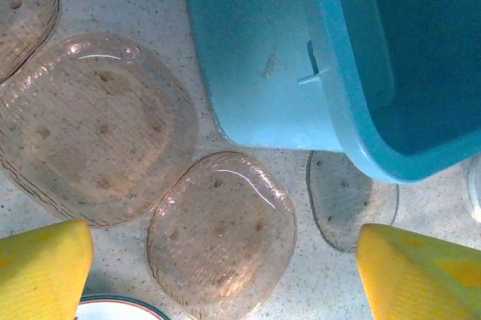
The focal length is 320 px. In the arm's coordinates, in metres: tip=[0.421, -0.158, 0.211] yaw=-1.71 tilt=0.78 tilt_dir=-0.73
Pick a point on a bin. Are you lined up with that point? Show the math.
Bin: at (260, 66)
Spot straight below the gripper: (111, 194)
Error right in the picture ≈ 0.070 m
Error up in the picture ≈ 0.087 m
Picture right, in the arm's axes = (cos(yaw), sin(yaw)) = (cos(-1.71), sin(-1.71)) = (-0.139, -0.990)
Picture up, in the arm's axes = (-sin(yaw), cos(yaw)) = (0.990, -0.139)
Move = error right × picture right + error up × picture up = 0.070 × (-0.139, -0.990) + 0.087 × (0.990, -0.139) = (0.076, -0.081) m
Target = tip + move = (0.421, -0.158) + (0.076, -0.081) = (0.497, -0.239) m
Length of the move = √(0.076² + (-0.081)²) = 0.111 m
Lined up (within 0.02 m)? 0.111 ≥ 0.02, so no
